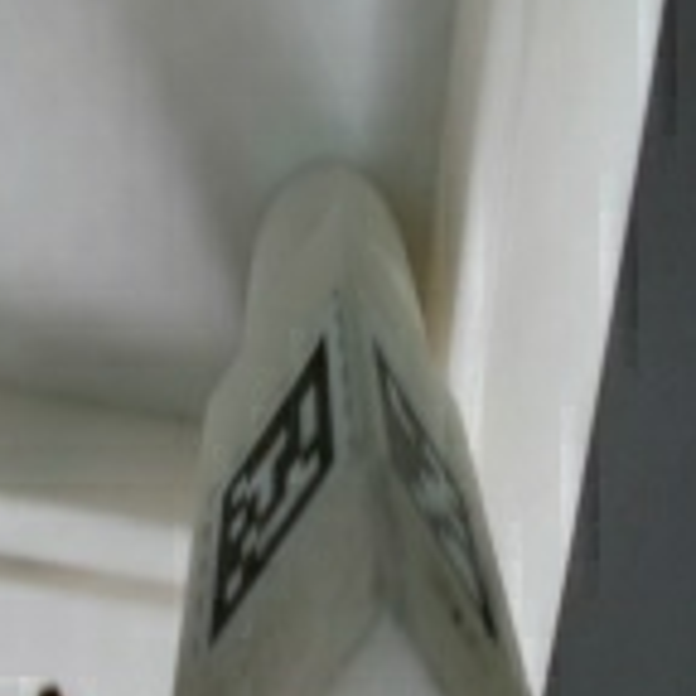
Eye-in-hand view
1. Camera distance of point 311,234?
approx. 12.9 cm
2. Tell me the distance from the viewpoint to point 384,582.
approx. 6.5 cm
3. Quick sanity check: point 50,345 more than 8 cm out from the camera? Answer yes or no.
yes
4. How far is point 60,524 from where the picture was taken?
approx. 13.3 cm
5. How far back from the lens is point 659,630?
approx. 18.0 cm
6. Report the point-to-point distance between point 50,345 and point 60,524.
approx. 2.8 cm
7. what depth is point 118,509 at
approx. 13.6 cm
8. Report the depth value at point 248,36.
approx. 14.2 cm
